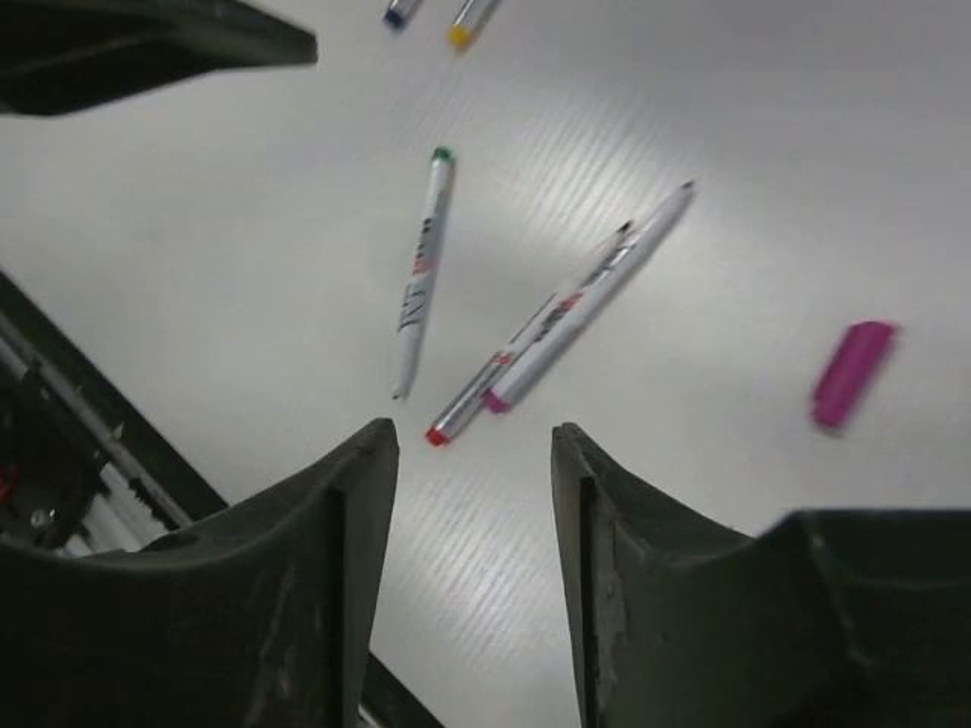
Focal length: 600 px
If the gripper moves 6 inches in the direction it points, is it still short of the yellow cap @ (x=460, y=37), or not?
yes
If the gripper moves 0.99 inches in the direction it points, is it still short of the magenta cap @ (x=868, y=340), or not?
yes
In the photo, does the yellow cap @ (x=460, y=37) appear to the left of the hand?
yes
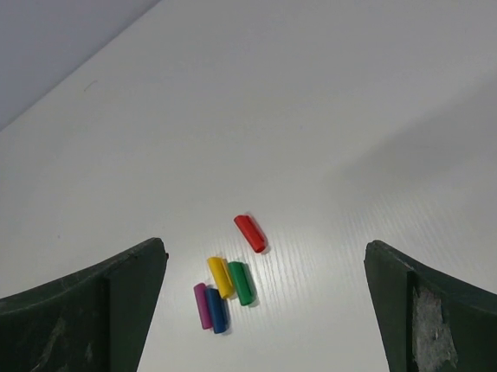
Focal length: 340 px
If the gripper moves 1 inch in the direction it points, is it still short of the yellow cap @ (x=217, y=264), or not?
yes
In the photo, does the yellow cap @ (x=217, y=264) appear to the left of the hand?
yes
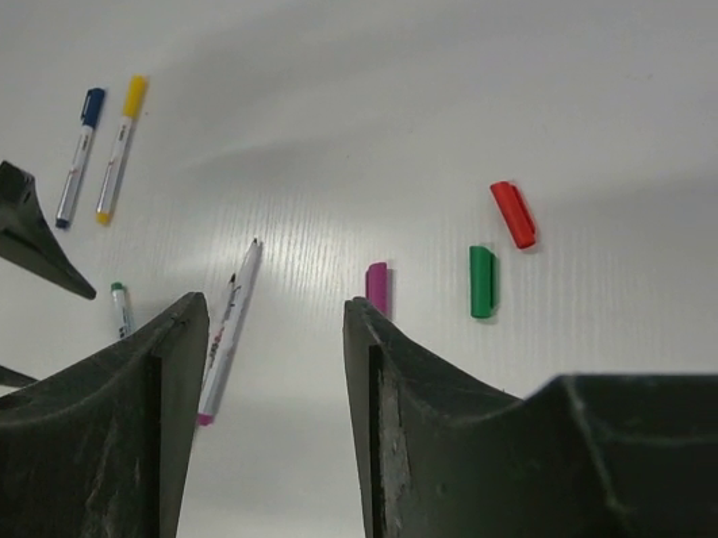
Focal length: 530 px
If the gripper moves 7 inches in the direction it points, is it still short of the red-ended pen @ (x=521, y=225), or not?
no
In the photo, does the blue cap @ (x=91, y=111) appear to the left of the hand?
yes
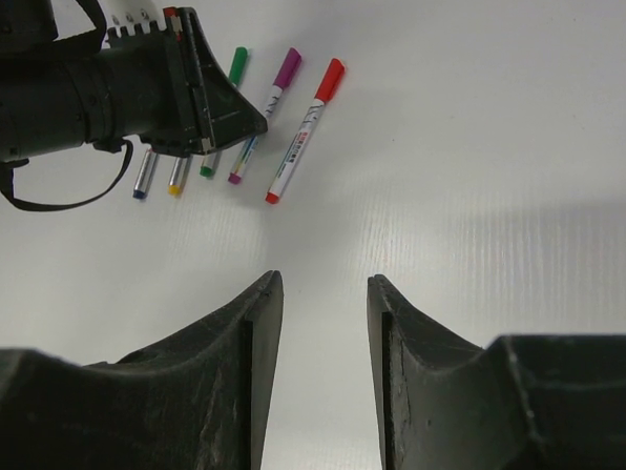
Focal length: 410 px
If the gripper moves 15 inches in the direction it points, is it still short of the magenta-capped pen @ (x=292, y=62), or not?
no
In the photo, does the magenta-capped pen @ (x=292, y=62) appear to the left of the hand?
yes
